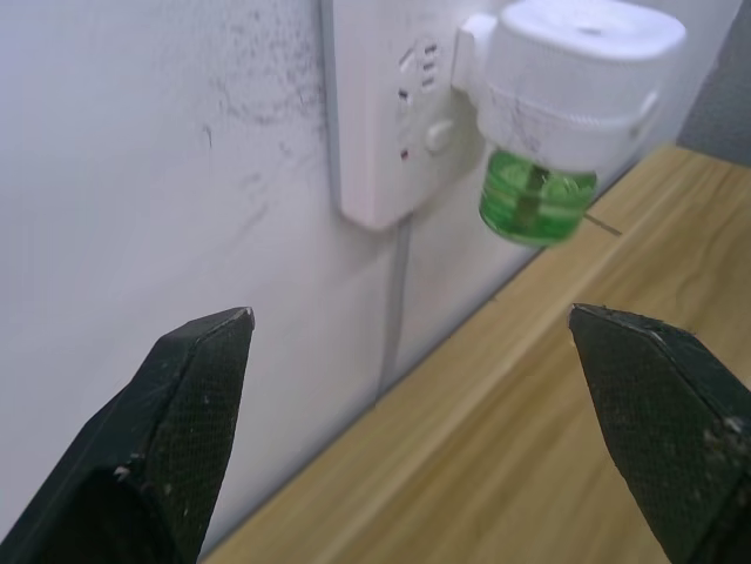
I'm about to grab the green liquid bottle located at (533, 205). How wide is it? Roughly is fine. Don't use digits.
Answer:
forty-four millimetres
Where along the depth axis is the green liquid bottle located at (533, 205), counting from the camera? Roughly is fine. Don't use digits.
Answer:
one hundred eighty-eight millimetres
